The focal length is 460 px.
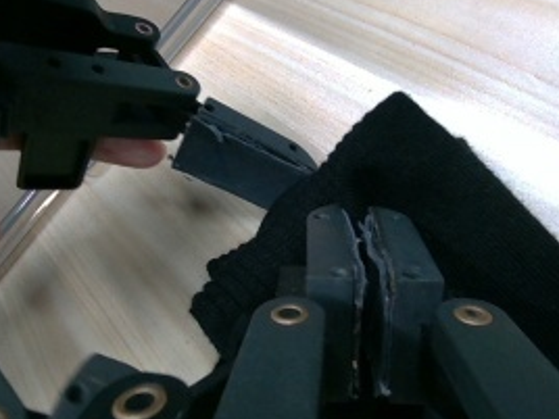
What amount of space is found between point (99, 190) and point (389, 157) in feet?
0.465

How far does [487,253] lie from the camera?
0.081 meters

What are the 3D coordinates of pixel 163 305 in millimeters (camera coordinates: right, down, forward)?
(-40, 33, 159)

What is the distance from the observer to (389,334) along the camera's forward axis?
6.7 cm

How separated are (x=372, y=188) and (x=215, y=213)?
0.272 ft

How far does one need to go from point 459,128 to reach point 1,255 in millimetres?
194

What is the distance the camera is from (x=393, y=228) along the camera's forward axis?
80 millimetres

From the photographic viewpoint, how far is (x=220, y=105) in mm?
136

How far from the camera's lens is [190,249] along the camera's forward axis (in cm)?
16.3

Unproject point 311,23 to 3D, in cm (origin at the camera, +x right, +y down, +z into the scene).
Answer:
(1.3, -7.2, 17.6)

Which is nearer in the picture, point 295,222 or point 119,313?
point 295,222

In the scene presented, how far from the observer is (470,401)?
0.165 ft

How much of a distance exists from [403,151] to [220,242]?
0.280 ft

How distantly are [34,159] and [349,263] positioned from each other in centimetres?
9.2

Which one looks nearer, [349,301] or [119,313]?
[349,301]

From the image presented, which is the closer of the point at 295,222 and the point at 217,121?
the point at 295,222

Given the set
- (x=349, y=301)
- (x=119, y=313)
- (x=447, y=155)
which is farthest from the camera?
(x=119, y=313)

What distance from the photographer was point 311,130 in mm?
158

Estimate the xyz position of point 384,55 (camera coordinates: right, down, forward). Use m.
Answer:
(0.037, -0.054, 0.156)

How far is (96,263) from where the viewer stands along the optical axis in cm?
18.0

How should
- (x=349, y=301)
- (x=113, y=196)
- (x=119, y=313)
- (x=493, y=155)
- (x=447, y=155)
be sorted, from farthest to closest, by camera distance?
(x=113, y=196), (x=119, y=313), (x=493, y=155), (x=447, y=155), (x=349, y=301)

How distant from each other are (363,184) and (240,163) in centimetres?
5.2

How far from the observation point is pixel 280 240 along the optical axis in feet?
0.330
